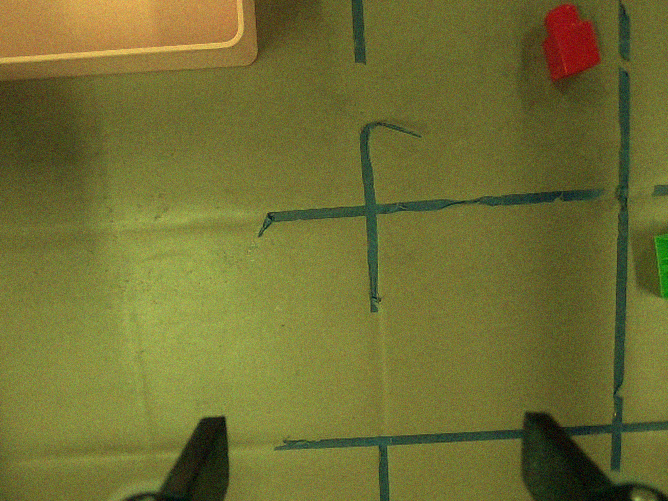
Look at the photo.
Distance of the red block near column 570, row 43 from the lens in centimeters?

40.5

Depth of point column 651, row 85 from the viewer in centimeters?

43.8

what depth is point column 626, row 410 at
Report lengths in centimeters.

49.2

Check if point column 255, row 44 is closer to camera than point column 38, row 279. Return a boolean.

true

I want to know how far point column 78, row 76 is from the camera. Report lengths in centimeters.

45.0

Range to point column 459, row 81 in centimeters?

44.3

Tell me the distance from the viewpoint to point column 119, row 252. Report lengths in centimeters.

47.9

